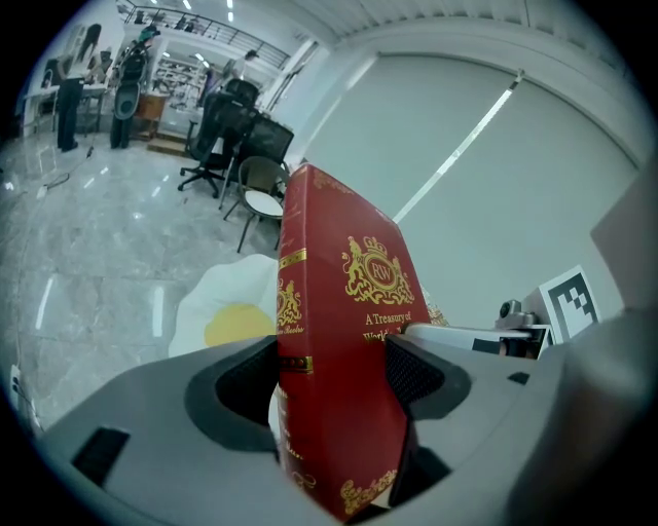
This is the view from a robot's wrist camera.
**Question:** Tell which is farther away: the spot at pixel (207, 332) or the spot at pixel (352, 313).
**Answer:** The farther one is the spot at pixel (207, 332).

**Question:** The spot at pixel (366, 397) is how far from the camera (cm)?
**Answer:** About 6.8 centimeters from the camera.

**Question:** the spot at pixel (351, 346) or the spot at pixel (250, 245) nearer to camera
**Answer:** The spot at pixel (351, 346) is closer.

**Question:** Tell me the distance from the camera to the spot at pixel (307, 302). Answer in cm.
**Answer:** I'd say 7.2 centimeters.

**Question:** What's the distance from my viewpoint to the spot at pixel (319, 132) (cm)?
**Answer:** Approximately 166.4 centimeters.

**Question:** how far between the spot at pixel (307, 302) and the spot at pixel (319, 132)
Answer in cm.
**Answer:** The distance is about 232.8 centimeters.

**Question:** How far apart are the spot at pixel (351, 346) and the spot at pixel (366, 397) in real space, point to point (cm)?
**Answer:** The distance is about 3.1 centimeters.

